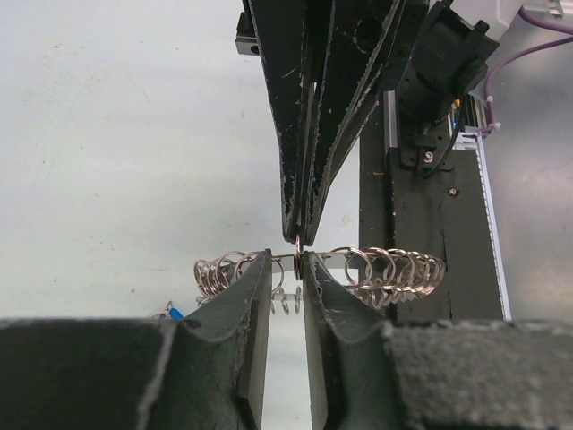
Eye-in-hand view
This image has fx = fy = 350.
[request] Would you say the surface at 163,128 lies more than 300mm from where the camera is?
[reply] yes
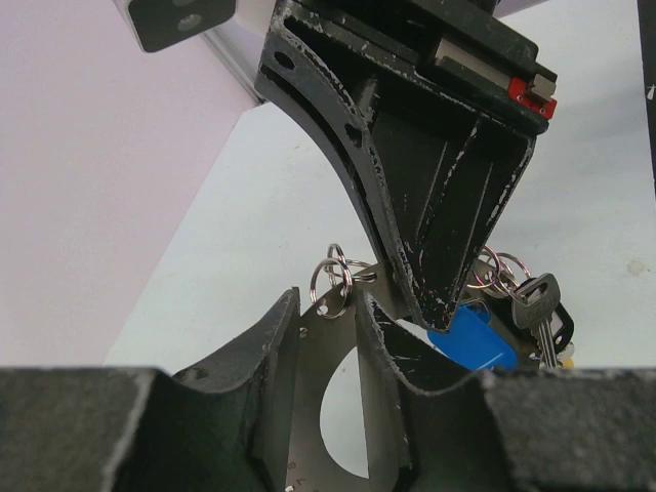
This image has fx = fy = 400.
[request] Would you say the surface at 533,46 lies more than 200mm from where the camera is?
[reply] no
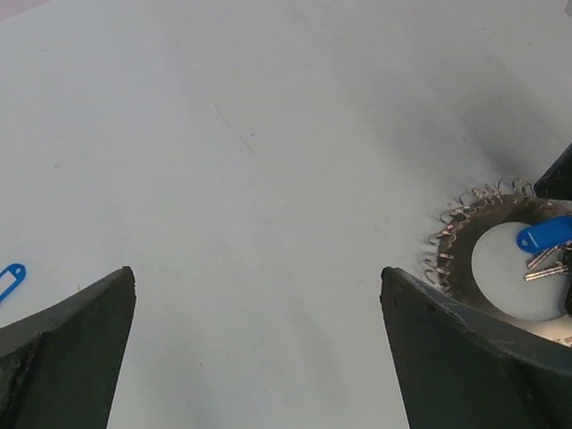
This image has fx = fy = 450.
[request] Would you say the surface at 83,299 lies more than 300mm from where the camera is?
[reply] no
